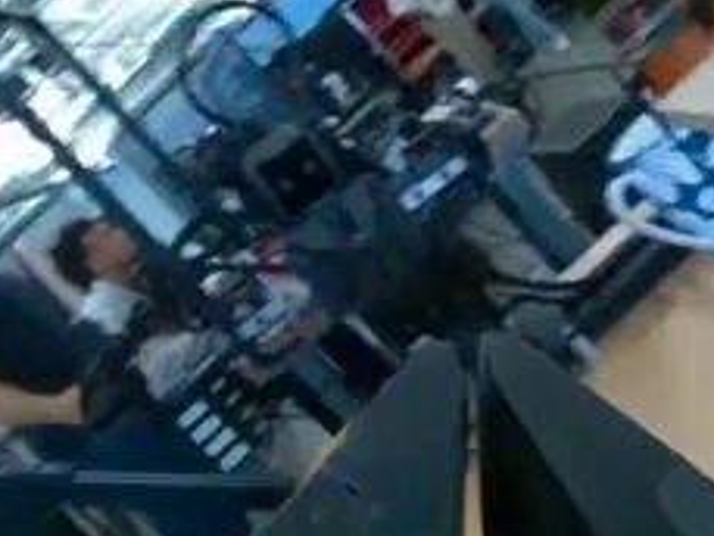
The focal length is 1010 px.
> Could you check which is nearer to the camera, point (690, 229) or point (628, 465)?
point (628, 465)
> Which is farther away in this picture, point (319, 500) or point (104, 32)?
point (104, 32)
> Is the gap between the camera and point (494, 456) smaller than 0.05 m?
no
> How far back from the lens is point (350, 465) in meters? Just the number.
0.075
